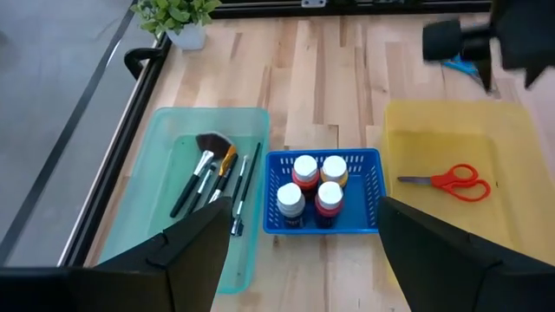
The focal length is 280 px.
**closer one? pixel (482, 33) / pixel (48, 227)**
Pixel (482, 33).

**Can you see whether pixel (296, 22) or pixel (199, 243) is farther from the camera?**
Pixel (296, 22).

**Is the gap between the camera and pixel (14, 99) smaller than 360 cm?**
Yes.

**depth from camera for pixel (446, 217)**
38 cm.

